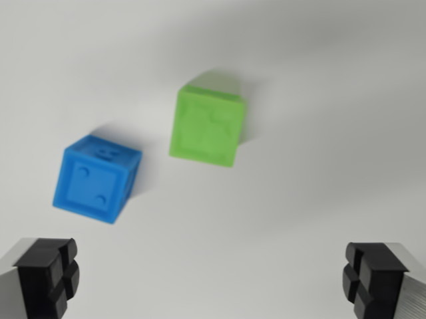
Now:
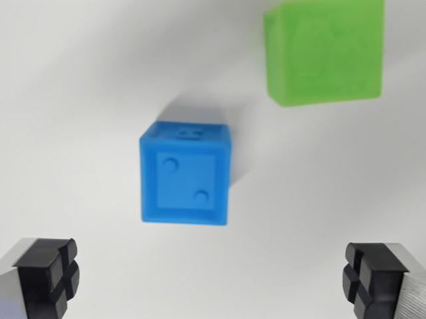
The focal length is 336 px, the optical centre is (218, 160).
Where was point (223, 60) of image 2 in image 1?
[149, 107]
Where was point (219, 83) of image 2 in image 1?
[142, 122]
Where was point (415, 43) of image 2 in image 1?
[282, 135]
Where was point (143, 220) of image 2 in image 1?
[53, 205]
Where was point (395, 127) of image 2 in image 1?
[258, 188]
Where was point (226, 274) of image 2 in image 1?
[114, 262]
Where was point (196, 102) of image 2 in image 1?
[123, 130]
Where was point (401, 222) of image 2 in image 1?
[250, 255]
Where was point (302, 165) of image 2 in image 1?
[189, 196]
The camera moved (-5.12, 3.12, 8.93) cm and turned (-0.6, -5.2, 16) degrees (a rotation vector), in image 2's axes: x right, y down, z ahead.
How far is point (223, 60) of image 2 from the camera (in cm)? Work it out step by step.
Match in image 1: (149, 107)
Lens distortion: small
With the camera's turn undone = (149, 107) rotated by (0.6, 5.2, -16) degrees = (168, 121)
Shift in y = 121 - 60 = 61 px
Pixels from centre = 121 - 160 = -39 px
Depth = (focal length * move down - pixels from centre * move ahead) / shift = (336 * 3.12 - (-39) * 8.93) / 61 = (1048.32 - (-348.27)) / 61 = 1396.59 / 61 = 22.9 cm
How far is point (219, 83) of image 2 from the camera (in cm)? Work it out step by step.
Match in image 1: (142, 122)
Lens distortion: small
With the camera's turn undone = (142, 122) rotated by (0.6, 5.2, -16) degrees = (165, 137)
Shift in x = 165 - 219 = -54 px
Pixels from centre = 165 - 218 = -53 px
Depth = (focal length * move right - pixels from centre * move ahead) / shift = (336 * (-5.12) - (-53) * 8.93) / (-54) = (-1720.32 - (-473.29)) / (-54) = -1247.03 / (-54) = 23.1 cm
